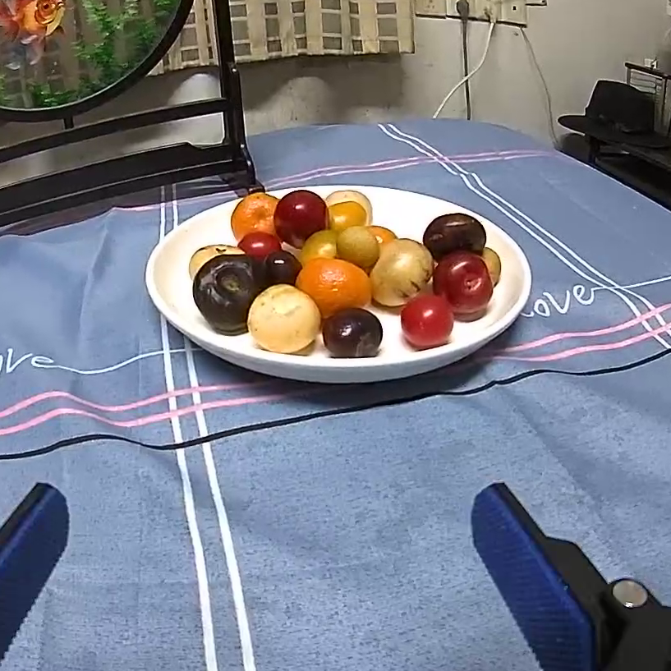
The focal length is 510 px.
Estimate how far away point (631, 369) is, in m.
0.240
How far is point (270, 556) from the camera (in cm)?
18.9
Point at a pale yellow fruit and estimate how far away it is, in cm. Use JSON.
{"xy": [283, 316], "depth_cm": 26.0}
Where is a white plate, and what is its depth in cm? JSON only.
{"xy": [406, 213], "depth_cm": 40.1}
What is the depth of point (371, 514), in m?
0.203
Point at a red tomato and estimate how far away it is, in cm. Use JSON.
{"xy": [425, 320], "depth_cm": 26.1}
